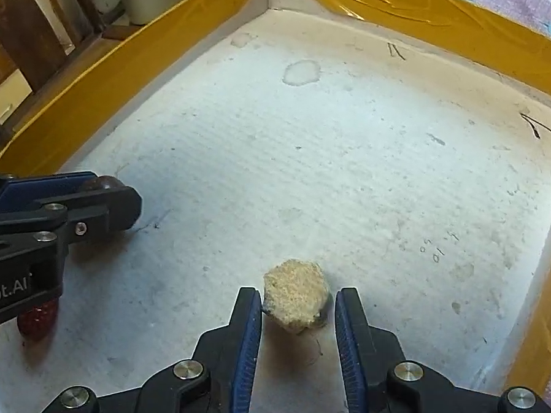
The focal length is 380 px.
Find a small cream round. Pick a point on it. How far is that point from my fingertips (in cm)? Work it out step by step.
Where the fingertips would meet: pixel (297, 305), depth ≈ 12.9 cm
Small cream round: pixel (296, 289), depth ≈ 12.3 cm
Forward = object depth - fingertip depth = 12.3 - 12.9 = -0.6 cm
Right of the fingertips ≈ -0.1 cm
Down from the fingertips ≈ -0.7 cm
Straight-line distance = √(forward² + right² + down²) = √((-0.6)² + (-0.1)² + (-0.7)²) = 0.9 cm
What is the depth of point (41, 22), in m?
0.636
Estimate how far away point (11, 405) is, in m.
0.117
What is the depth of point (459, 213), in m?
0.150
